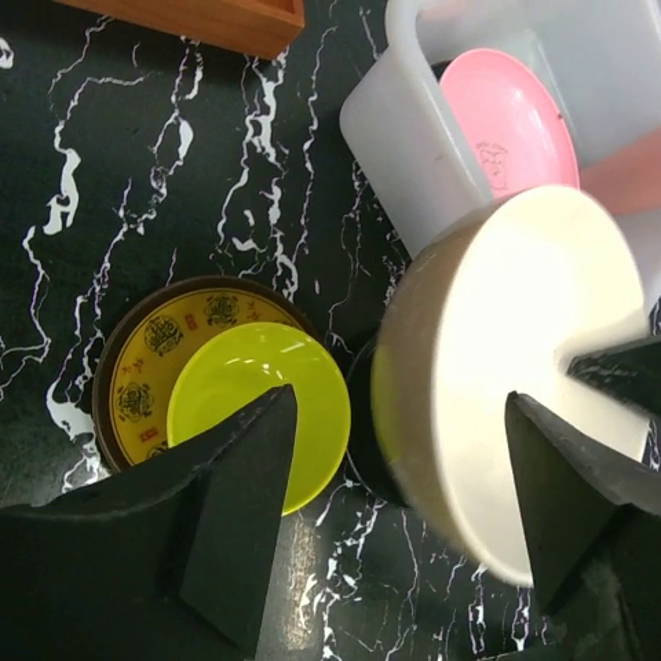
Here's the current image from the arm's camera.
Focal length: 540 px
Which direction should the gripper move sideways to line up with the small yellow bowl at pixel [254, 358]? left
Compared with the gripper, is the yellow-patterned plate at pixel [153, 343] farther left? yep
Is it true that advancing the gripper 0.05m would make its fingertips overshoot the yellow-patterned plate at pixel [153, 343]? nope
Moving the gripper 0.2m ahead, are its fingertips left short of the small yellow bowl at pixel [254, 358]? nope
